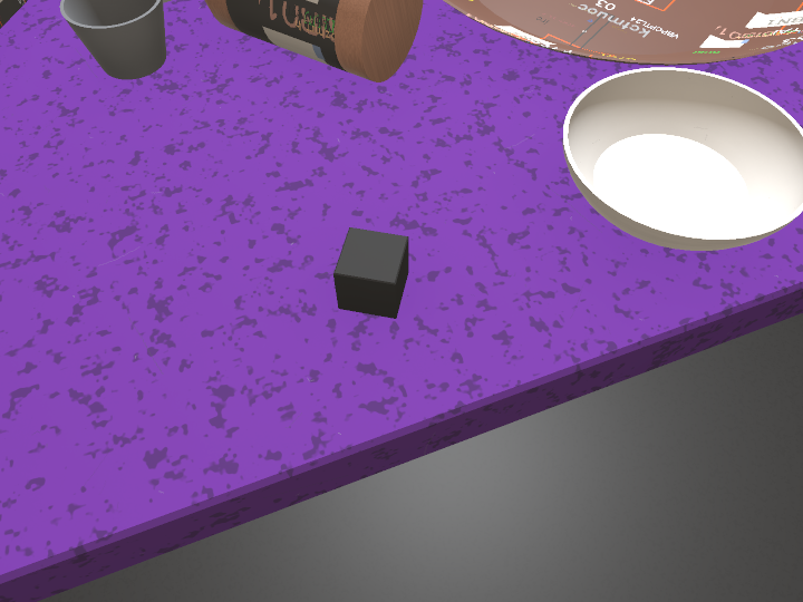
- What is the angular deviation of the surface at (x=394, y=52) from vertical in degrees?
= 0
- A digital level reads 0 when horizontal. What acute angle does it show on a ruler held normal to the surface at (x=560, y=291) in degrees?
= 90
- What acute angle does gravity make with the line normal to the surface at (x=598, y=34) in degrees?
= 0
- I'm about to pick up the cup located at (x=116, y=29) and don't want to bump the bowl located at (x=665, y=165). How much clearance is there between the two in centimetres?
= 20.3
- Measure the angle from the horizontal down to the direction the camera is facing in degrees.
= 55
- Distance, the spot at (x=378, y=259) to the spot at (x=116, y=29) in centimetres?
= 18.3
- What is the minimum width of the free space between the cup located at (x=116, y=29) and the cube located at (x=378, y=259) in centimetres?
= 16.0
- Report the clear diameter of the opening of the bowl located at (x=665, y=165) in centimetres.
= 9.7
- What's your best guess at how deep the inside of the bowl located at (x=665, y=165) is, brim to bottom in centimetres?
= 2.3
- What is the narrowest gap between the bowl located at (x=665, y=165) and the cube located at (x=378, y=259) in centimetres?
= 7.1
